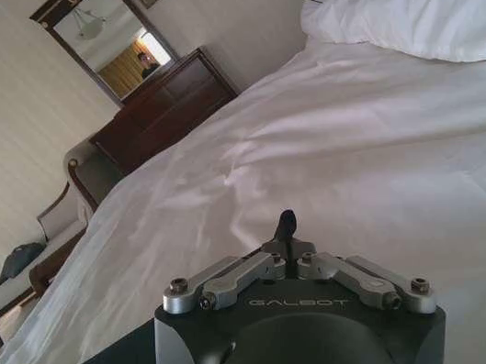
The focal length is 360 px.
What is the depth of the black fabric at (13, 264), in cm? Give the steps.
True size: about 43.7 cm
Opposite edges: (0, 278), (35, 243)
Size in pixels = sqrt((35 - 0)^2 + (278 - 243)^2) = 49 px
Distance = focal length * true size / size in pixels = 360 * 43.7 / 49 = 321.1 cm
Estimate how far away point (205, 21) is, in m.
3.094
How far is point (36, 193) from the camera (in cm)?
346.7
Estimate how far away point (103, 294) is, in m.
0.622
